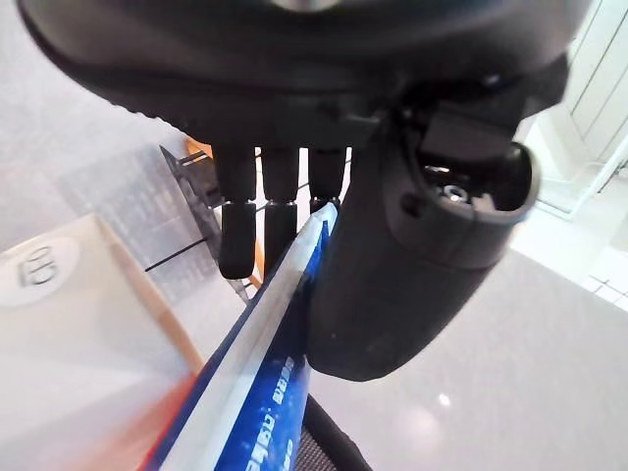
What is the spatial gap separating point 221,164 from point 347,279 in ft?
0.24

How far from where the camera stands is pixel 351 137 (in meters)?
0.06

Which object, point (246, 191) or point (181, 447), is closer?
point (181, 447)

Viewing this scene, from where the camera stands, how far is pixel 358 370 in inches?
3.28

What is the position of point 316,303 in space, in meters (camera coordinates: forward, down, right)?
(0.080, 0.016, 0.000)

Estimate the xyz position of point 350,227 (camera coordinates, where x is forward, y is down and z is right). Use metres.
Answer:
(0.065, -0.004, 0.008)

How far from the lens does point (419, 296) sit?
64 millimetres

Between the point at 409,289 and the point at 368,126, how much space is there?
3.5 centimetres

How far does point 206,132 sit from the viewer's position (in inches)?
2.41

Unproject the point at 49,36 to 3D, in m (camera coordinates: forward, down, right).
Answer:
(0.048, -0.035, -0.044)

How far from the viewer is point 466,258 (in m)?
0.06

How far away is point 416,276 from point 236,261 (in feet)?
0.29

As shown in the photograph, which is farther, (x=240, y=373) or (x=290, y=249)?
(x=290, y=249)

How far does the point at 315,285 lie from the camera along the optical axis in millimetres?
84

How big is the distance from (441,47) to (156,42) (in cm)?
4.3

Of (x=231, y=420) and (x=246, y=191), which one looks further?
(x=246, y=191)

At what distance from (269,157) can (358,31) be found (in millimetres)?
78

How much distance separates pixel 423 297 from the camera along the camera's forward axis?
0.06 m

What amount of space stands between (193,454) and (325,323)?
0.04m

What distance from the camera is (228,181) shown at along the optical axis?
0.12 metres

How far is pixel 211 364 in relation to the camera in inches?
2.59
